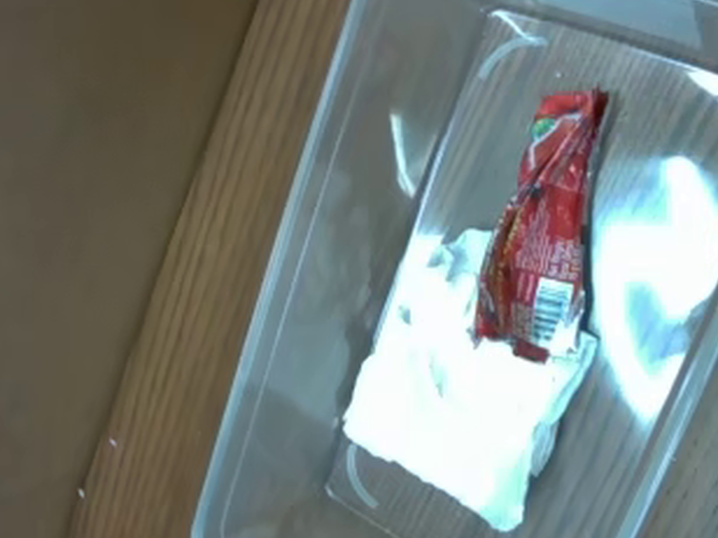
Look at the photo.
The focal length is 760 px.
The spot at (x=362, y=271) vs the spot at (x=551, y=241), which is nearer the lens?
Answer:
The spot at (x=551, y=241) is closer.
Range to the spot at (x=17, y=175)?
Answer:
The depth is 40.4 centimeters.
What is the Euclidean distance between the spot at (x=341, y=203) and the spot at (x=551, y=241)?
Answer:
Estimated: 10.1 centimeters.
